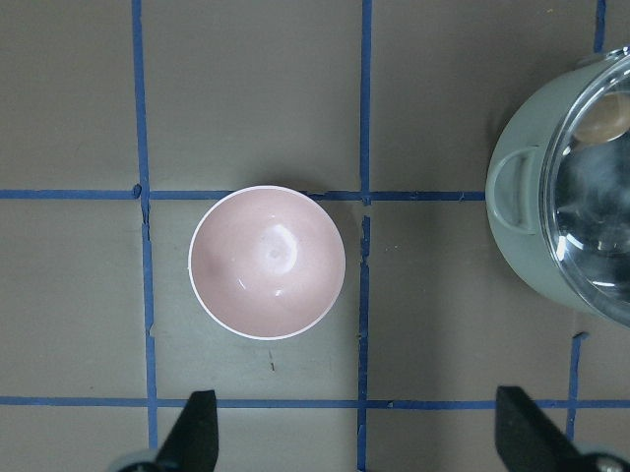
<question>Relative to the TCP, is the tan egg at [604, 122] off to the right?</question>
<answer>Yes</answer>
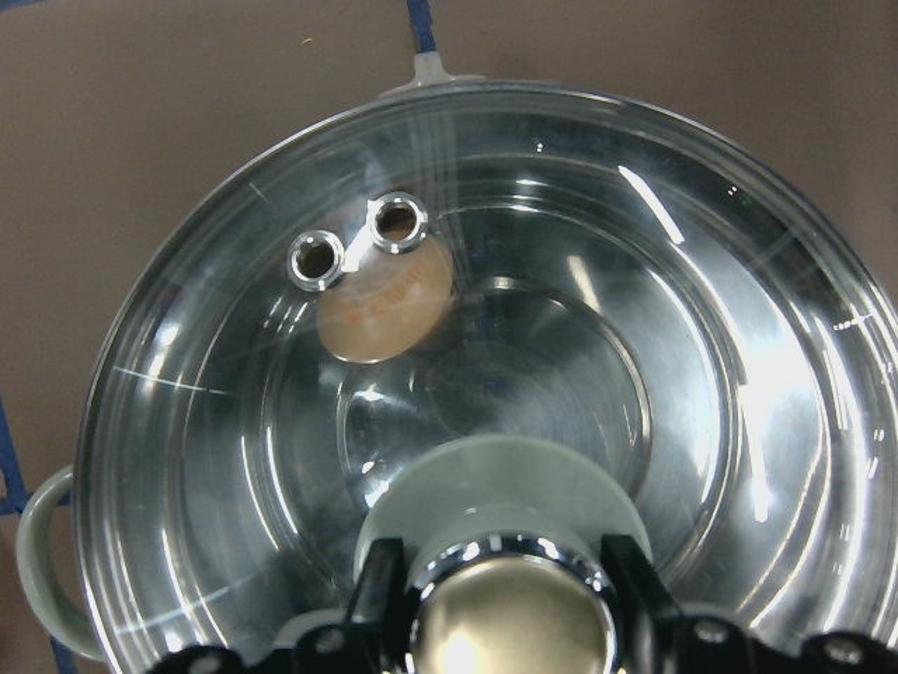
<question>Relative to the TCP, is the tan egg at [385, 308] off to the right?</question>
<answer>No</answer>
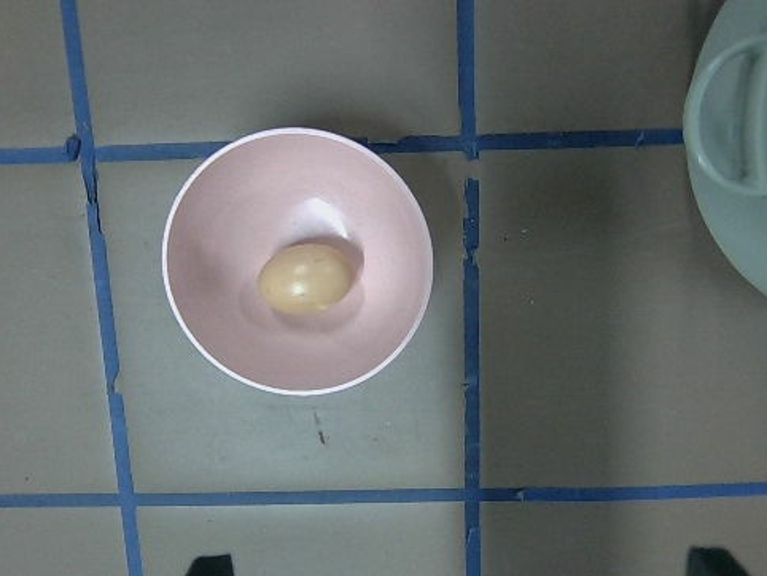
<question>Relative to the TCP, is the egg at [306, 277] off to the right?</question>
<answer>No</answer>
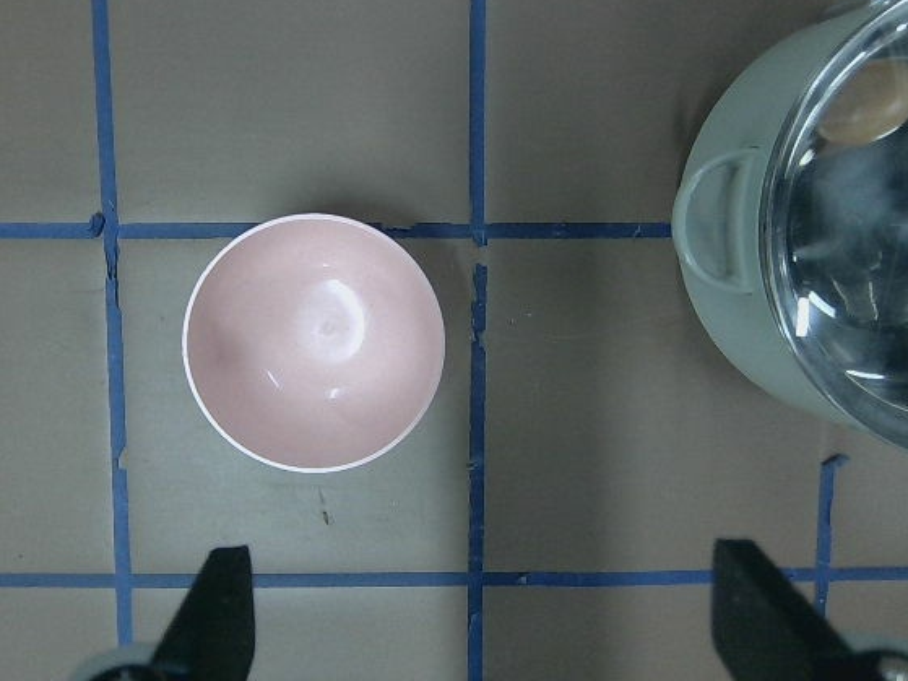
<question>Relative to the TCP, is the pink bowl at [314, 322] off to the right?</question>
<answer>No</answer>
